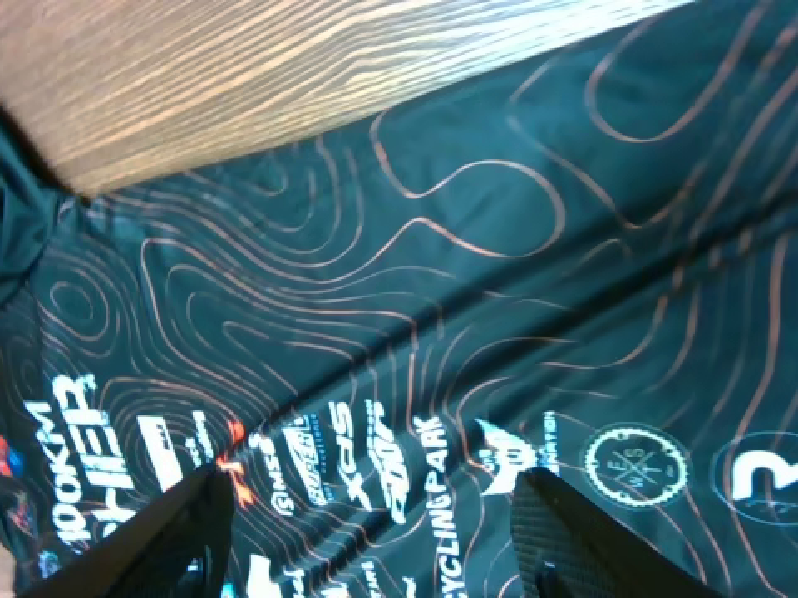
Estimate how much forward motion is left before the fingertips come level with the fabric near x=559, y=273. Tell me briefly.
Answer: 14.3 centimeters more.
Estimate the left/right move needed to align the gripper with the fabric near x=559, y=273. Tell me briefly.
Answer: Probably 8.0 centimeters to the right.
